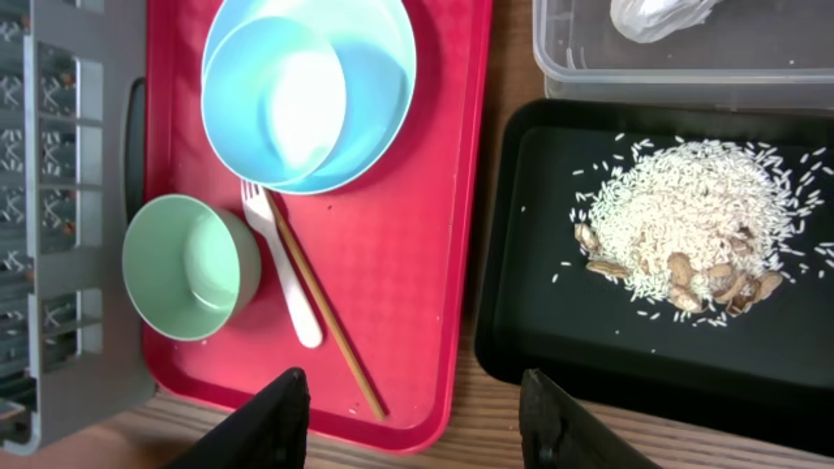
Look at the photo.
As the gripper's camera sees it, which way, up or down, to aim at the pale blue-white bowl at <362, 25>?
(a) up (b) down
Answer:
(a)
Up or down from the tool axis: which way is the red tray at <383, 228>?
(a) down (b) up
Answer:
(a)
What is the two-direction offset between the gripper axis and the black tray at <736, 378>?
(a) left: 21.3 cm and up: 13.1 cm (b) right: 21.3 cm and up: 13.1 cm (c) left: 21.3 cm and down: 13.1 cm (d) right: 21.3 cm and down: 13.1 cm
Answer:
(d)
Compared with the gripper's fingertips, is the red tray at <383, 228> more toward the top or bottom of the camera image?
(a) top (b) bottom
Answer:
(a)
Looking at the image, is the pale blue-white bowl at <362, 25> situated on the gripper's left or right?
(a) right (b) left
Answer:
(b)
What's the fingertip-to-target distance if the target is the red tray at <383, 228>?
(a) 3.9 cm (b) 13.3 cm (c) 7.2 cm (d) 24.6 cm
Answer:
(d)
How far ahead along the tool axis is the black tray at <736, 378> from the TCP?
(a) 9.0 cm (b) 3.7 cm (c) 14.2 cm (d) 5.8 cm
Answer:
(c)
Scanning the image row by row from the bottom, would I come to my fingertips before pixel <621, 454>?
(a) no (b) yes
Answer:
(a)
